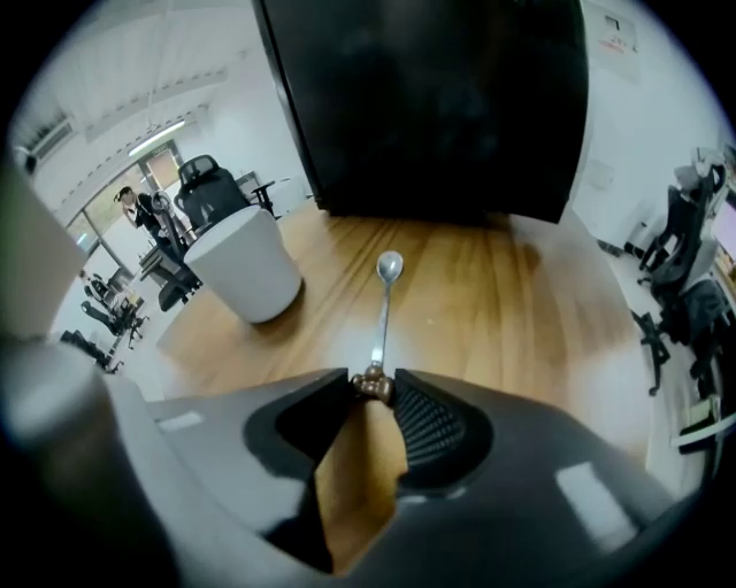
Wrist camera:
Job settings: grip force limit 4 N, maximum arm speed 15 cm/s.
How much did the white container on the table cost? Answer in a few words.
Can't tell from the photo.

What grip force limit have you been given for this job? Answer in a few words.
4 N

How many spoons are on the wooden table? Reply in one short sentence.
There is one spoon on the table.

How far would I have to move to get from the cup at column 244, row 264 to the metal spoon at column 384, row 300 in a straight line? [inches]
Close to 5 inches.

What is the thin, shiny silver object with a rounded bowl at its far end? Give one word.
Spoon

